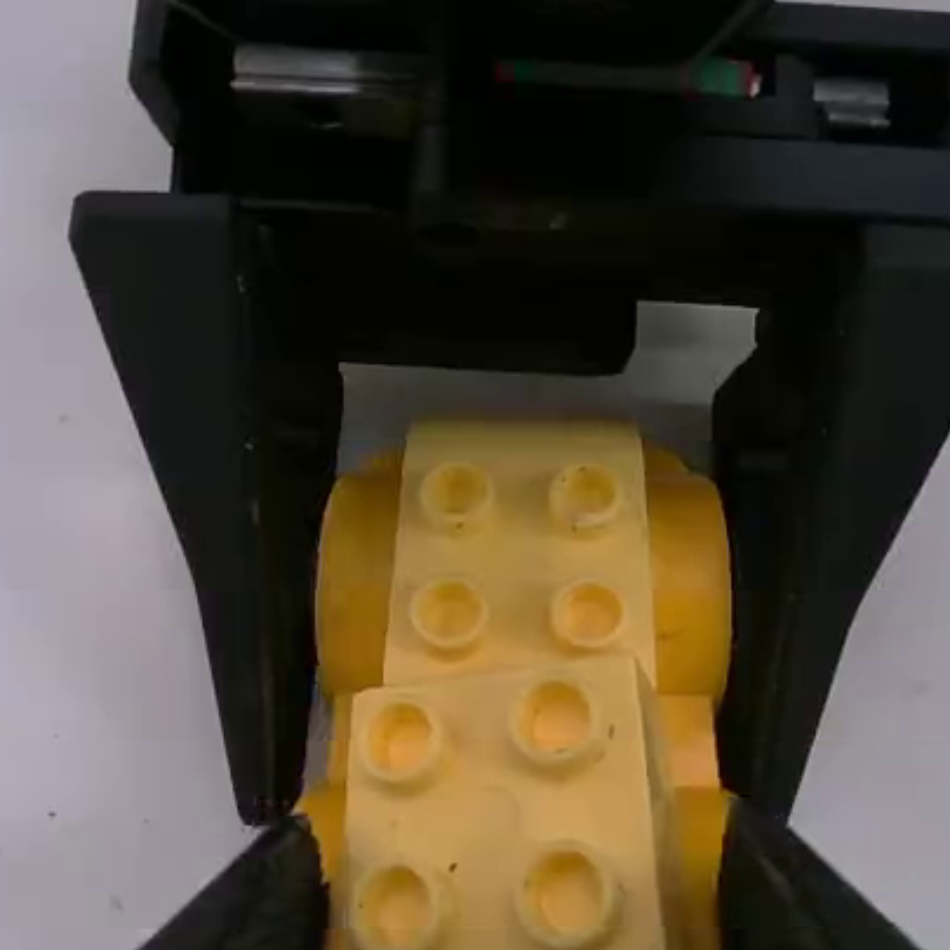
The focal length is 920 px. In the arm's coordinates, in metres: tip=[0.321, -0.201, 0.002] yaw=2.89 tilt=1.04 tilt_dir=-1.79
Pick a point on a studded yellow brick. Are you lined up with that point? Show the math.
Studded yellow brick: pixel (520, 894)
Where the gripper would land if it went straight down: (521, 857)
Error right in the picture ≈ 0.001 m
Error up in the picture ≈ -0.006 m
Picture right, in the arm's axes = (cos(yaw), sin(yaw)) = (cos(2.89), sin(2.89)) = (-0.969, 0.249)
Picture up, in the arm's axes = (-sin(yaw), cos(yaw)) = (-0.249, -0.969)
Move = error right × picture right + error up × picture up = 0.001 × (-0.969, 0.249) + (-0.006) × (-0.249, -0.969) = (0.001, 0.006) m
New position = tip + move = (0.321, -0.201) + (0.001, 0.006) = (0.322, -0.195) m
Length of the move = √(0.001² + 0.006²) = 0.006 m
Lined up (within 0.02 m)? 0.006 < 0.02, so yes
